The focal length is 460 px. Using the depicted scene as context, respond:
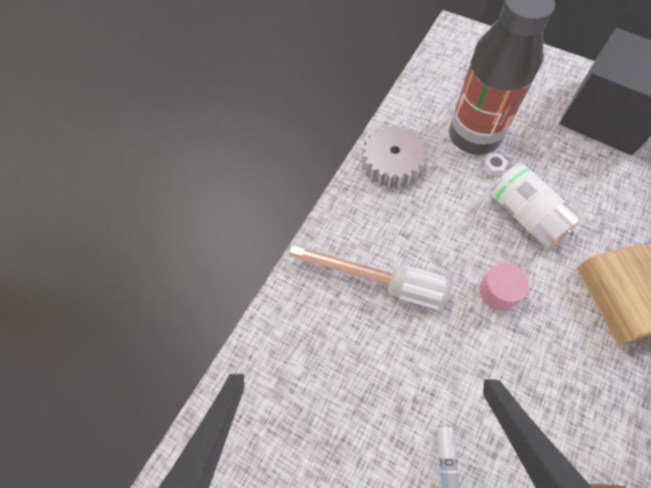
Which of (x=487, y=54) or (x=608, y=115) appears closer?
(x=487, y=54)

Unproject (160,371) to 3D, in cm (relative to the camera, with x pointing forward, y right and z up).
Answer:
(120.4, -43.6, -33.7)

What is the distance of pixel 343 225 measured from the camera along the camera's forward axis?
0.368 m

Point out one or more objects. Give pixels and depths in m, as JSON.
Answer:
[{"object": "screwdriver", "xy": [398, 281], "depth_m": 0.322}, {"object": "gear", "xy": [394, 157], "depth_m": 0.372}, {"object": "nut", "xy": [497, 161], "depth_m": 0.386}, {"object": "bottle", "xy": [499, 75], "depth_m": 0.315}, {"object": "battery", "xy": [535, 205], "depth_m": 0.336}, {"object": "block", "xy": [622, 290], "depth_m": 0.313}]

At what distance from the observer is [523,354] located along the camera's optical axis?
1.050 ft

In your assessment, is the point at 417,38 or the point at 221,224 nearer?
the point at 221,224

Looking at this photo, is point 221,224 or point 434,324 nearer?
point 434,324

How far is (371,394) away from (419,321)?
63 millimetres

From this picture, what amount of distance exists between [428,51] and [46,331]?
1266 mm

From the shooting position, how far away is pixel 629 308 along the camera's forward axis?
30.7cm

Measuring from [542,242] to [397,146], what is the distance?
0.443ft

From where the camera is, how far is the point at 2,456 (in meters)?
1.125

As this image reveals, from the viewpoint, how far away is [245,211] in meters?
1.405

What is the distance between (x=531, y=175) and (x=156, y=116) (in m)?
1.490

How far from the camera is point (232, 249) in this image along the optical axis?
1351 millimetres

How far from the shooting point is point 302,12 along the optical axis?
1.783 m

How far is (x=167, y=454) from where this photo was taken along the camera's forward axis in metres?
0.298

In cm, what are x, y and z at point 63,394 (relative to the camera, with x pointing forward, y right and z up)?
(118.5, -68.0, -39.2)
